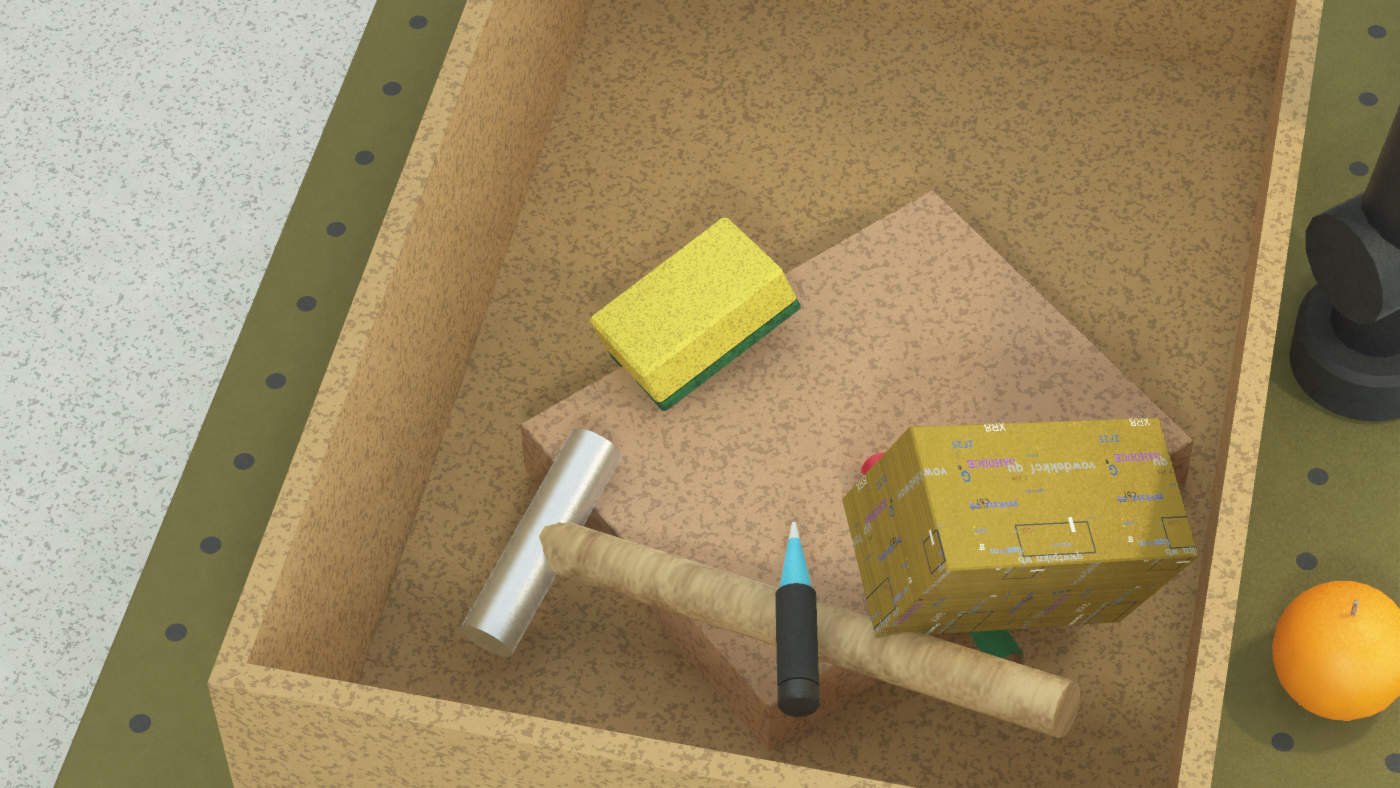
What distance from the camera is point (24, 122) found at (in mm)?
2622

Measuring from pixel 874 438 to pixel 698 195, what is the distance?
0.21 m

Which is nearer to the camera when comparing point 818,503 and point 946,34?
point 818,503

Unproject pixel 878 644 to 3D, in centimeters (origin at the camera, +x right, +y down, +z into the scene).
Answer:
(7.7, 10.8, 134.7)

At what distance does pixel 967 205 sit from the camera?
162.8 centimetres

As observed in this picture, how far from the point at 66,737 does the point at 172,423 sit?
0.948 feet

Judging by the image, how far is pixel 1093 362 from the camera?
1.51 meters

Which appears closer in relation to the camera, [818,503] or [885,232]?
[818,503]

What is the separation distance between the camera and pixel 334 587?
1.38 metres

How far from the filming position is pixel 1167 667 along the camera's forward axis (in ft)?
4.76

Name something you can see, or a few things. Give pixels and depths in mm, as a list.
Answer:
- sponge [695,313]: 1488 mm
- box [1017,525]: 1309 mm

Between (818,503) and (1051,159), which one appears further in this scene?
(1051,159)

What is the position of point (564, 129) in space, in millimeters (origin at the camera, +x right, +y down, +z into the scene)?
(-73, -142, 1665)

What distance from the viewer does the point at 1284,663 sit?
141.1 centimetres

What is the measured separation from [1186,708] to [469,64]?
0.46m

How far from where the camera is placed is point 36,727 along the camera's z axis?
2253mm

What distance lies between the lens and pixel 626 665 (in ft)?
4.77

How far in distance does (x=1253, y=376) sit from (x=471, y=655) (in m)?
0.39
